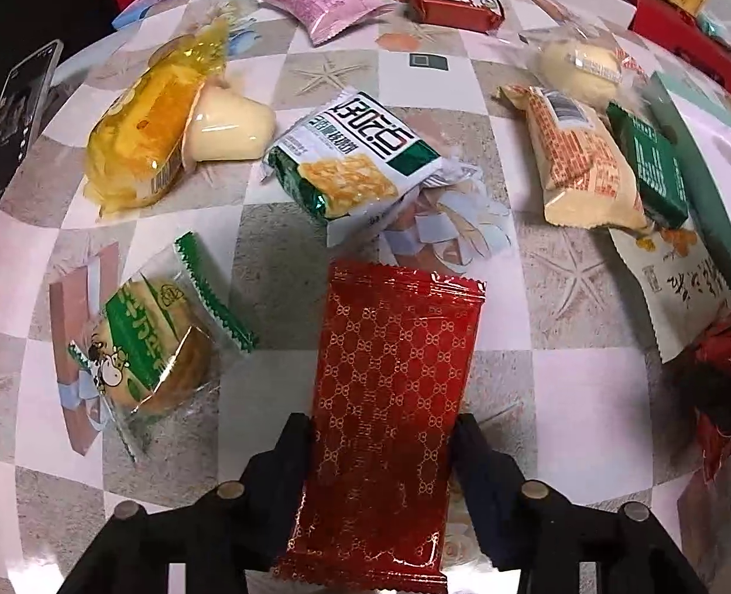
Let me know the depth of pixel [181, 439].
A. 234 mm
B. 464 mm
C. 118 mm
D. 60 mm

C. 118 mm

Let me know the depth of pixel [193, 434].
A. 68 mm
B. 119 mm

B. 119 mm

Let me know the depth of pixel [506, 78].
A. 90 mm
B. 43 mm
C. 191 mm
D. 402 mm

C. 191 mm

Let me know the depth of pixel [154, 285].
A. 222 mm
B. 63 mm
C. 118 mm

C. 118 mm

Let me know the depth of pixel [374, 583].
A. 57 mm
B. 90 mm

B. 90 mm

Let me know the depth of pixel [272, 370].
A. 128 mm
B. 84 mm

A. 128 mm

